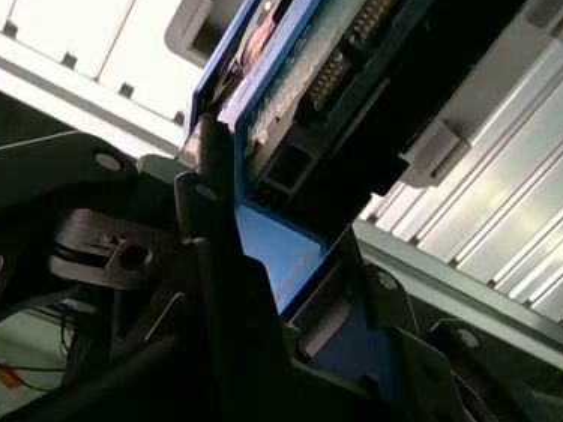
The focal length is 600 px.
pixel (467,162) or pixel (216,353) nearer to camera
pixel (216,353)

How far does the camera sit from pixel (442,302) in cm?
49.1

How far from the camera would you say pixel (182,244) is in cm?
10.3

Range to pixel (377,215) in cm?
44.5

